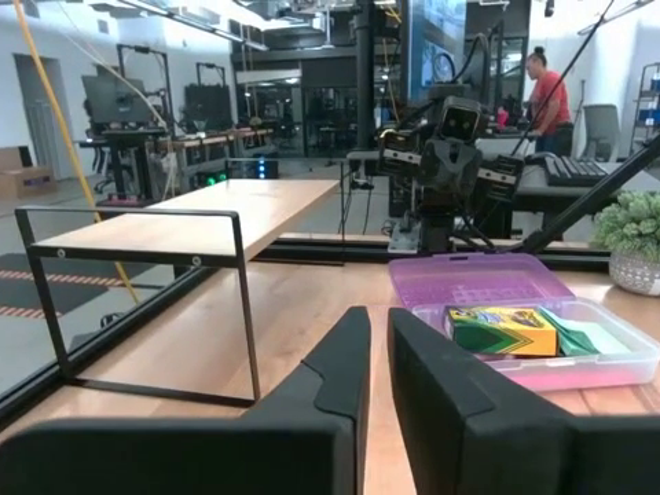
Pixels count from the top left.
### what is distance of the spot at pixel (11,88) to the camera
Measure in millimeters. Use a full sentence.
The camera is separated from the spot at pixel (11,88) by 4802 millimeters.

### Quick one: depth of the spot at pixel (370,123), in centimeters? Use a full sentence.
The camera sees the spot at pixel (370,123) at a depth of 120.9 centimeters.

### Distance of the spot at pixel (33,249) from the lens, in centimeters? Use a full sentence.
In camera coordinates, the spot at pixel (33,249) has a depth of 38.6 centimeters.

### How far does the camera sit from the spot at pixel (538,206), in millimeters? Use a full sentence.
The range from the camera to the spot at pixel (538,206) is 1023 millimeters.

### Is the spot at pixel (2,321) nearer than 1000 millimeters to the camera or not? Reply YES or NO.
NO

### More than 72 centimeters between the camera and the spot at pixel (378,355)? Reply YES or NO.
NO

